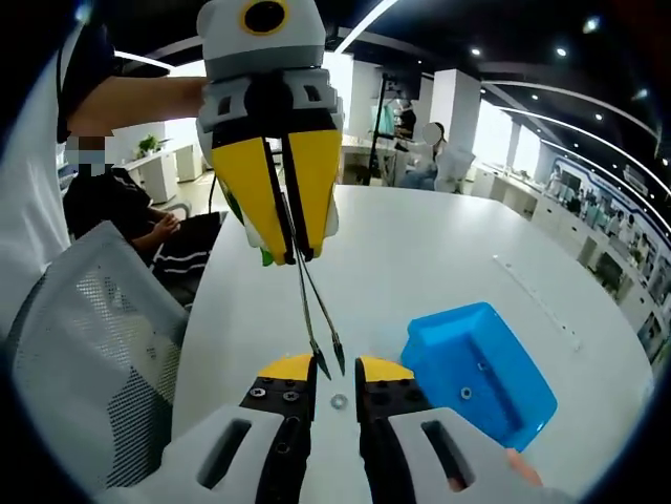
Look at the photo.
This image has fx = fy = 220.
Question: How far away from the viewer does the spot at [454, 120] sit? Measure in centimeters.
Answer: The spot at [454, 120] sits about 300cm away.

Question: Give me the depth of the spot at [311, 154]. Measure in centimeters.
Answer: Looks like 7cm.

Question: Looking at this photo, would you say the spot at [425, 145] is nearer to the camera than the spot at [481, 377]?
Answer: No.

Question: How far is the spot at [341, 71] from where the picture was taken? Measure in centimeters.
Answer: It's roughly 308cm from the lens.

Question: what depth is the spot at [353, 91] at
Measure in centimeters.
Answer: Close to 323cm.

